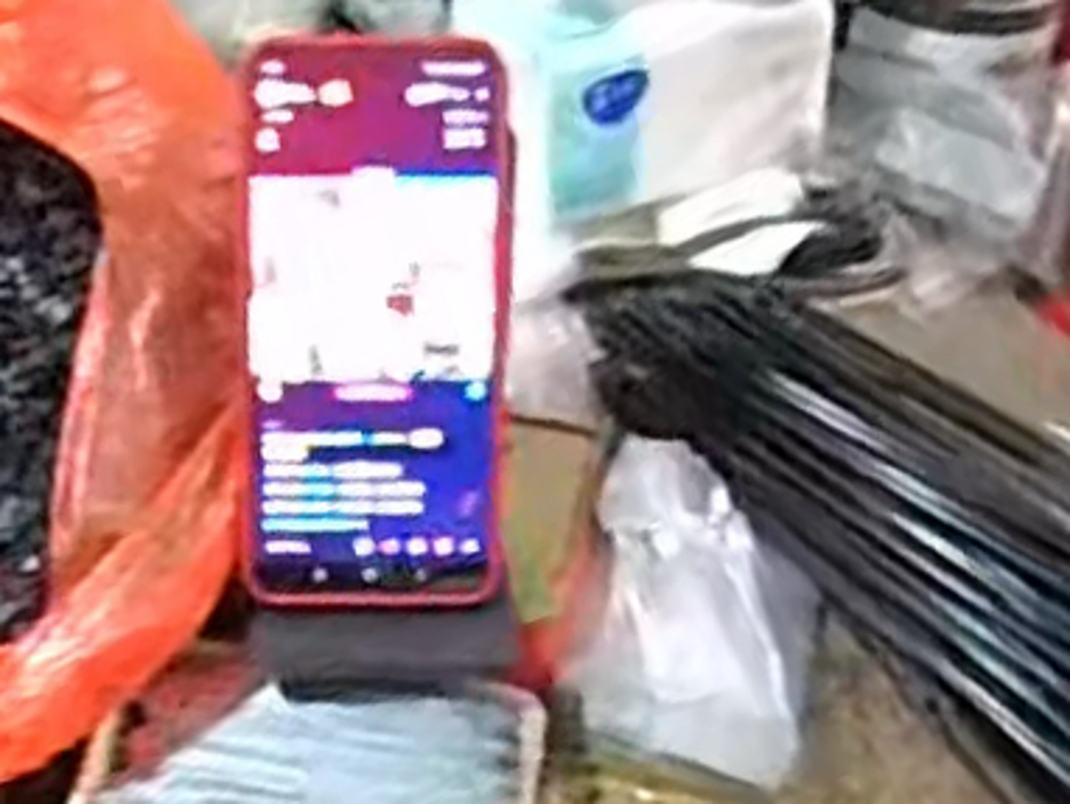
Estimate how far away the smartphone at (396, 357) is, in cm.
48.4
